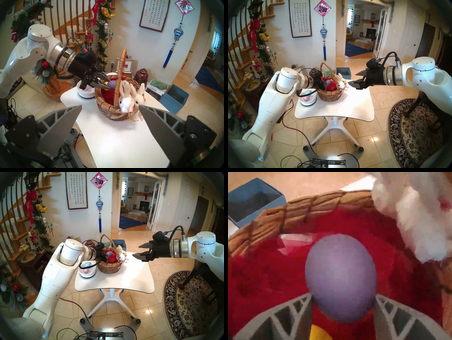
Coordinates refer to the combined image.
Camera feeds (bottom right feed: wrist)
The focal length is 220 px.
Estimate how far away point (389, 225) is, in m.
0.205
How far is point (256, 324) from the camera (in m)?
0.087
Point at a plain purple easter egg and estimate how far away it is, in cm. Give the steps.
Location: (341, 278)
Opposite edges: (340, 234), (340, 322)
Size in the image = 322 - 234 = 88 px
Real size ≈ 5.1 cm
Distance from the camera = focal length * real size / size in the image = 220 * 5.1 / 88 = 12.8 cm
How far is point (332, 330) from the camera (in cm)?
17.3
